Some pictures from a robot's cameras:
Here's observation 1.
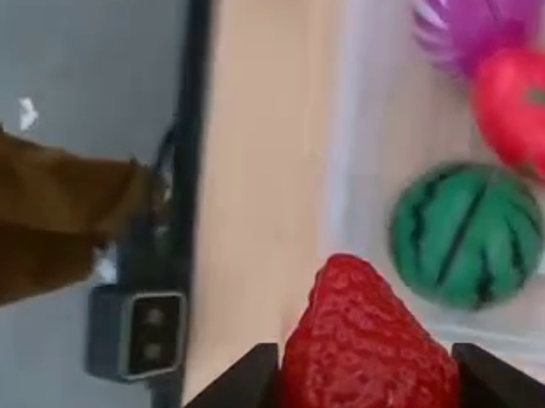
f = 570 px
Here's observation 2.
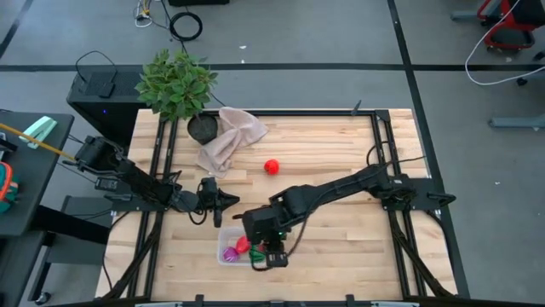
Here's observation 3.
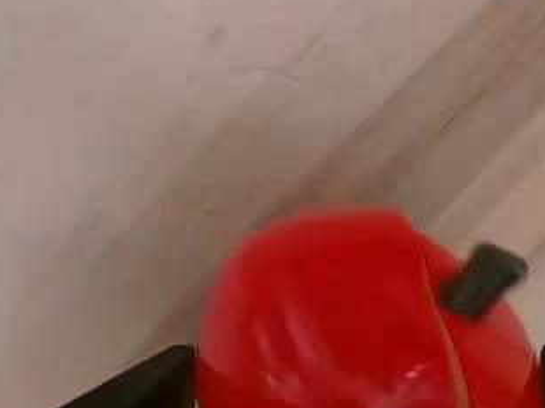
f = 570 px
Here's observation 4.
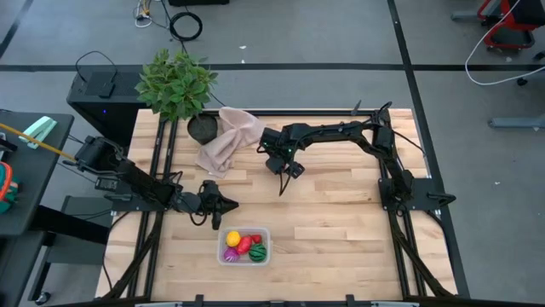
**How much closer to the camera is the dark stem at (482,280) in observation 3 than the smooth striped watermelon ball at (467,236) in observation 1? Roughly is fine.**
4in

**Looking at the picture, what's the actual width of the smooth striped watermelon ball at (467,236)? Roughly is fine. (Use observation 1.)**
2in

